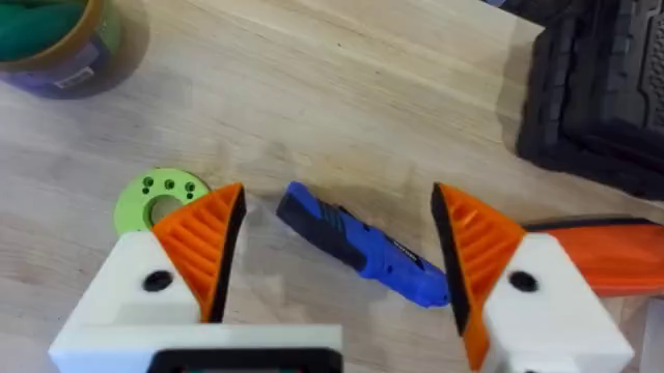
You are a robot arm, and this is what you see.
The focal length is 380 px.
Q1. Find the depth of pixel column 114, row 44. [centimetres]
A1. 35.1cm

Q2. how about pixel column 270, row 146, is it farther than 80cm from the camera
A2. no

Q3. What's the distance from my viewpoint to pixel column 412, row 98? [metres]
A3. 0.438m

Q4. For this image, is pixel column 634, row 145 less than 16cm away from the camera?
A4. no

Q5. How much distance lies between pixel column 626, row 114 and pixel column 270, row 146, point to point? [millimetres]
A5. 337mm

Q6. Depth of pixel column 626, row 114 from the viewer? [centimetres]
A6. 34.0cm

